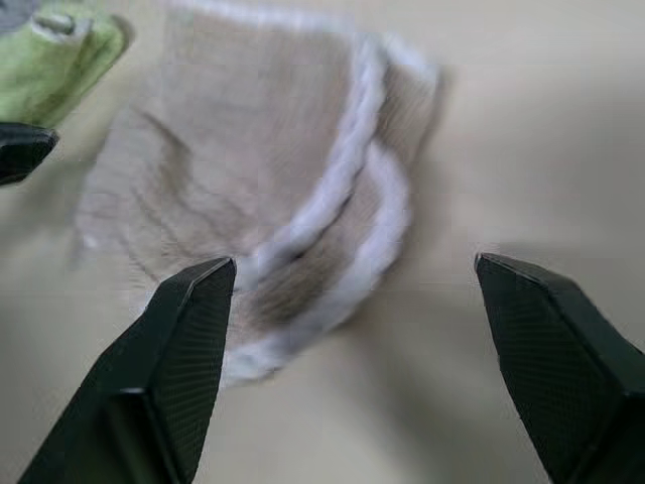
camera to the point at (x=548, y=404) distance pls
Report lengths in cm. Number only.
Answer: 7.0
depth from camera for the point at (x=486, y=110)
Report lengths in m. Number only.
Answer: 0.123
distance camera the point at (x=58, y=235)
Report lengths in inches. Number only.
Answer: 9.3
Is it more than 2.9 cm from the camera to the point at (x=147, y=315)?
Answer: yes
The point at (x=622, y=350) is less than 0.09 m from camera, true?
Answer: yes
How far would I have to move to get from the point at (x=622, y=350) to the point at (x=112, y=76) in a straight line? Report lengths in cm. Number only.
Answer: 36.4
